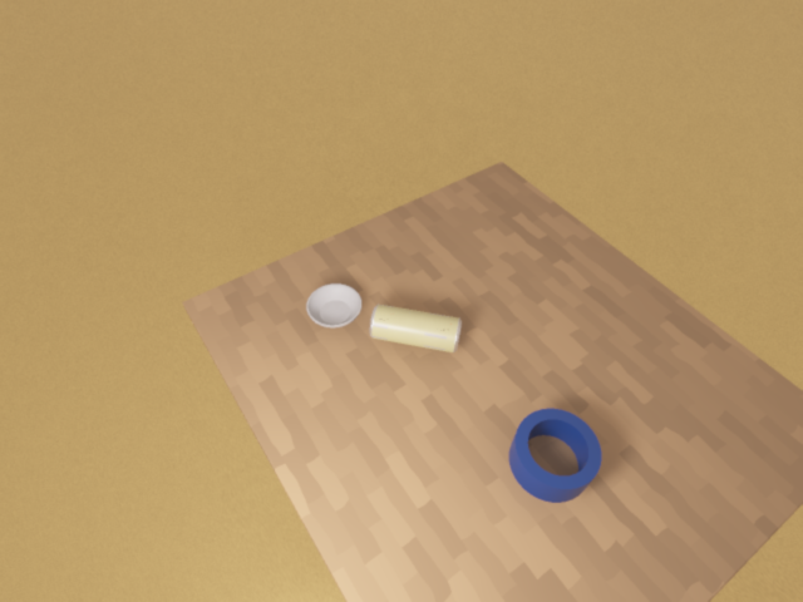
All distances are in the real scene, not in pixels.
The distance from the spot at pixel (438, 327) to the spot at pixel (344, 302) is 17.4 cm.
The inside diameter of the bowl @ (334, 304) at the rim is 8.2 cm.
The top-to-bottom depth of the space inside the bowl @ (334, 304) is 1.9 cm.
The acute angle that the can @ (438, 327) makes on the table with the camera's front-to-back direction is 79°.
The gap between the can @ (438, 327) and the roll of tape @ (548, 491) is 14.6 cm.
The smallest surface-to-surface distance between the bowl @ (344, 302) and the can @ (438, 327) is 2.5 cm.
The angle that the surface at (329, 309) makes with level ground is 1°.
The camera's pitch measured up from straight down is 39°.
